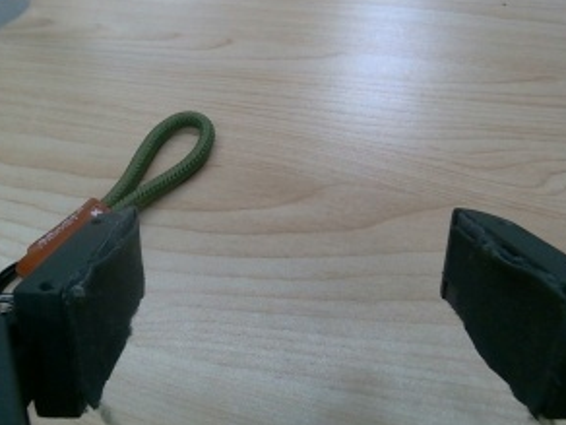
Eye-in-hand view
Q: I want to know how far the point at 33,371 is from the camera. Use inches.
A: 2.5
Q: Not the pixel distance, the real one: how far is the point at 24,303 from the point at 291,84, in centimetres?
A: 18.8
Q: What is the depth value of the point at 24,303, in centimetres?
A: 6.2
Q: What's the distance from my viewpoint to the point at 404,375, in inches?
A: 5.6
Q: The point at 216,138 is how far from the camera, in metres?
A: 0.201
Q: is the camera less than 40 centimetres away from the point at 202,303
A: Yes
